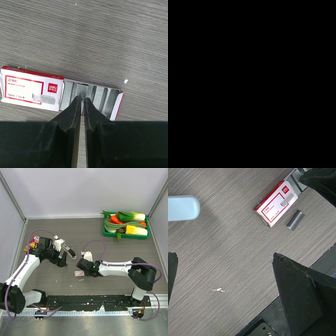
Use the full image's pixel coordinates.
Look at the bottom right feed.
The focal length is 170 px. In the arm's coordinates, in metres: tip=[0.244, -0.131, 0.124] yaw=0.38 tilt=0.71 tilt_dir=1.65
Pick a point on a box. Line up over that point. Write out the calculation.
Box: at (276, 203)
Going straight down, the gripper lands at: (207, 233)
Gap right in the image ≈ 0.109 m
Gap up in the image ≈ 0.045 m
Image right, in the arm's axes = (cos(yaw), sin(yaw)) = (cos(0.38), sin(0.38)) = (0.929, 0.371)
Image up, in the arm's axes = (-sin(yaw), cos(yaw)) = (-0.371, 0.929)
Move = gap right * image right + gap up * image up = 0.109 * (0.929, 0.371) + 0.045 * (-0.371, 0.929) = (0.085, 0.082) m
New position = tip + move = (0.244, -0.131) + (0.085, 0.082) = (0.329, -0.049) m
Length of the move = sqrt(0.085^2 + 0.082^2) = 0.118 m
Lined up before moving (within 0.02 m)? 0.118 >= 0.02, so no
